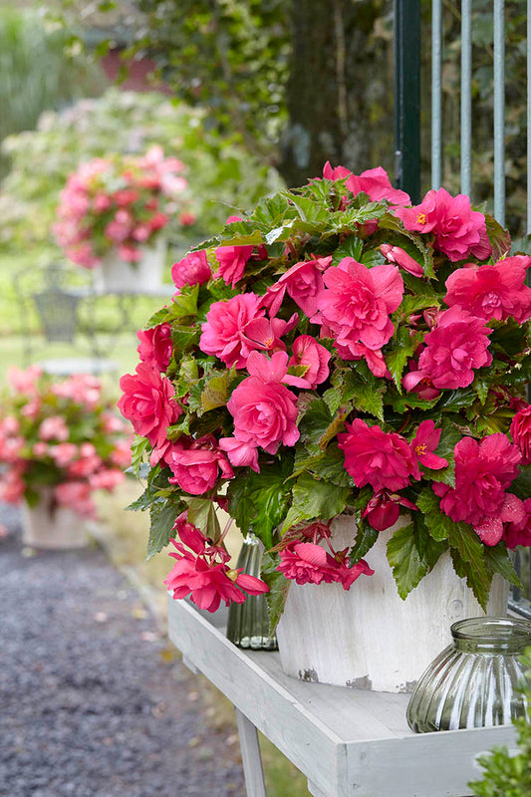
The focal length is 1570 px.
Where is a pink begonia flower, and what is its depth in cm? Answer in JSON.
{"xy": [261, 411], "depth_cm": 150.2}
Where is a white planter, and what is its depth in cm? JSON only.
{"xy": [375, 622], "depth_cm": 157.0}
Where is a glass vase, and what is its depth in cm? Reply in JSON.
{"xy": [252, 607], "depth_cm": 172.4}
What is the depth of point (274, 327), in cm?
154.9
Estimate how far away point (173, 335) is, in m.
1.627
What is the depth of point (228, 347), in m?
1.535
